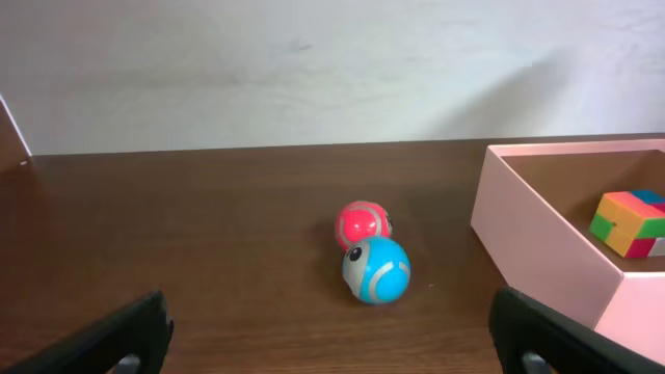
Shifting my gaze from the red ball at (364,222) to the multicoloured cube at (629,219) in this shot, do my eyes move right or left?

right

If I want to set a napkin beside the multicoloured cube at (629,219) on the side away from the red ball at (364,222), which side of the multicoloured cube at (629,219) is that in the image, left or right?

right

